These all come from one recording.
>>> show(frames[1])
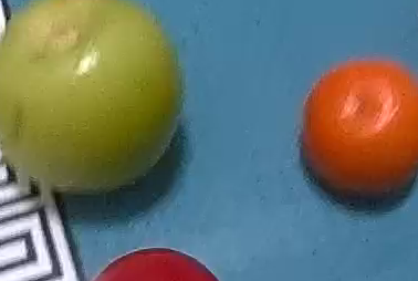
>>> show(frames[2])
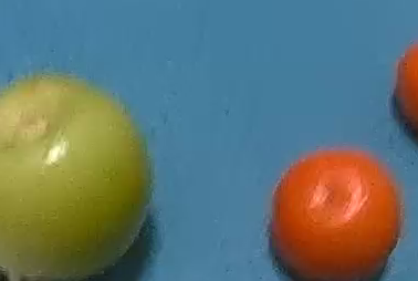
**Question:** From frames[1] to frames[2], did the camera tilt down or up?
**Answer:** Up

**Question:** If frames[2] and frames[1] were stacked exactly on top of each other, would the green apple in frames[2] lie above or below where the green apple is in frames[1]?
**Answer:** Below

